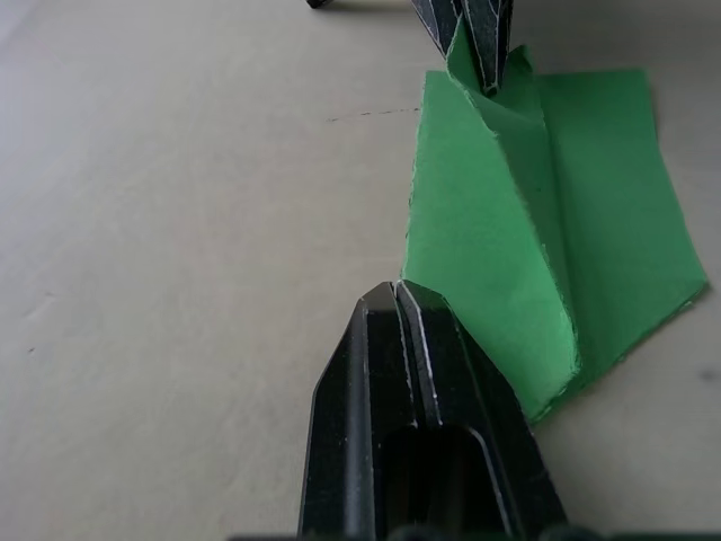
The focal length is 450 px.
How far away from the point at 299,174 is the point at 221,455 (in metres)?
0.076

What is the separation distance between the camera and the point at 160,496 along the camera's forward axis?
8.2cm

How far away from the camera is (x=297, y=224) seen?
116 millimetres

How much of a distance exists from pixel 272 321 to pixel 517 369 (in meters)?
0.054

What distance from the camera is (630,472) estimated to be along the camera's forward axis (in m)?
0.080

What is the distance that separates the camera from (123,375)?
9.5 cm

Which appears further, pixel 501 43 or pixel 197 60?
pixel 197 60

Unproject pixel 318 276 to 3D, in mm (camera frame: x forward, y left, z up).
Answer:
(106, 10, -2)

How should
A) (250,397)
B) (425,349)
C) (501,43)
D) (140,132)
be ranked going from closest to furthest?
(425,349), (250,397), (501,43), (140,132)

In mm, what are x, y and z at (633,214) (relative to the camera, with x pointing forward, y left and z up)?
(108, -67, 14)

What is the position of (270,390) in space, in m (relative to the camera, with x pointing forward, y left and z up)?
(0.091, 0.018, -0.025)

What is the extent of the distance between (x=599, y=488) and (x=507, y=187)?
6.8 cm

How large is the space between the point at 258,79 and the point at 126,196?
0.204ft

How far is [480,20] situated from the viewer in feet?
0.400

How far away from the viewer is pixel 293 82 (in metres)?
0.152

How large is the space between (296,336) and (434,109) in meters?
0.080

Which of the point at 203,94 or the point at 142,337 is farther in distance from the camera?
the point at 203,94

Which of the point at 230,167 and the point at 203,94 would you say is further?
the point at 203,94

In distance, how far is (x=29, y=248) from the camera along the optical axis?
0.386ft

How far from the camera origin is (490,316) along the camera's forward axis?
9.6 cm

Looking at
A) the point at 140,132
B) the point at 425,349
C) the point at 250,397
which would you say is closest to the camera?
the point at 425,349

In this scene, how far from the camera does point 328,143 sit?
0.133 meters
